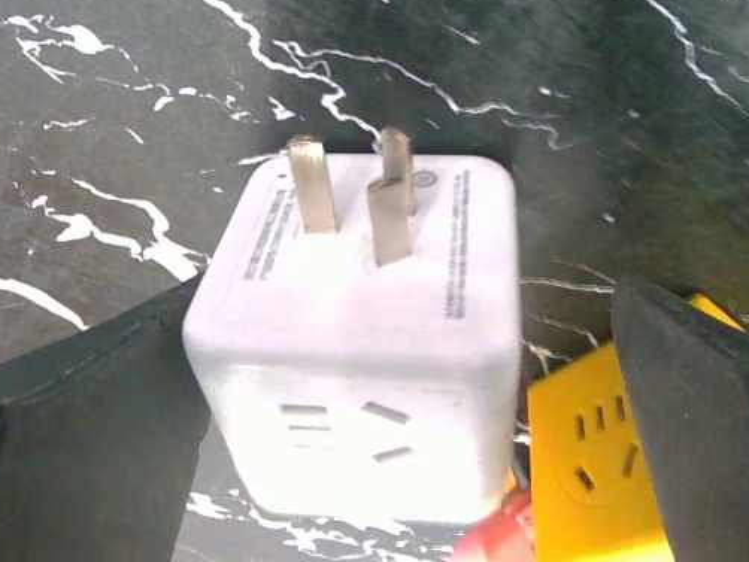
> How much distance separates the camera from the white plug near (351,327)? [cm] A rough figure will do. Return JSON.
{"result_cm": 11}
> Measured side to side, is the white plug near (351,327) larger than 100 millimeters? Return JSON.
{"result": false}
